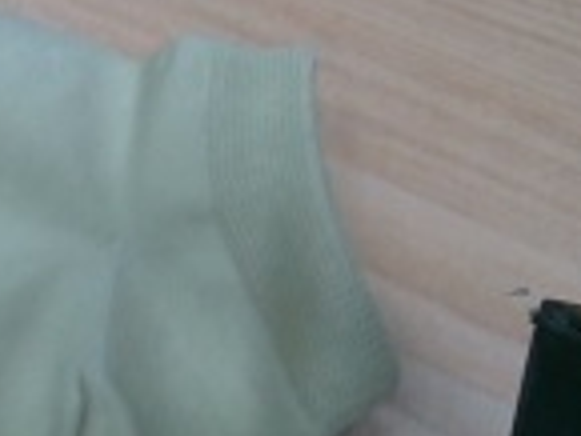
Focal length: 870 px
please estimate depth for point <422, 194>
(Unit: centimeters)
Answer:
17 cm
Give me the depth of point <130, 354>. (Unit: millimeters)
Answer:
143 mm
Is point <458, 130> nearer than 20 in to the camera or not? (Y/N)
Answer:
Y
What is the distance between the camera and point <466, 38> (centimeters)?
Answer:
20 cm
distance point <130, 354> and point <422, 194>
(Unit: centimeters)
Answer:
6 cm
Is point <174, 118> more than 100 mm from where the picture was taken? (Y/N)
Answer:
Y
